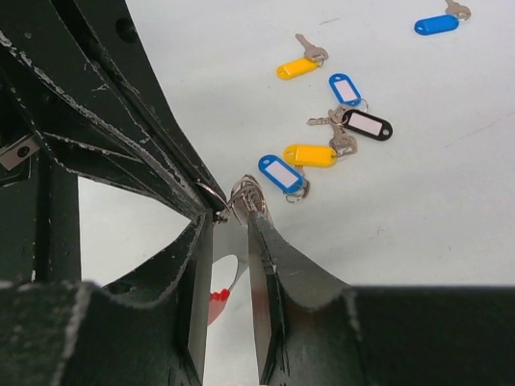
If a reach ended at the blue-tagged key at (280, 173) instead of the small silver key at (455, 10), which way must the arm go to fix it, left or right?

Right.

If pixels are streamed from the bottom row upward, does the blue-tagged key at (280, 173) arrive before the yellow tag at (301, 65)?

Yes.

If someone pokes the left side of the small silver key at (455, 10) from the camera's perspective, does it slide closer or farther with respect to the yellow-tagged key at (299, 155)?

Farther.

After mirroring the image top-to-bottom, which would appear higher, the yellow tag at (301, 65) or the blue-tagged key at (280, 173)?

The blue-tagged key.

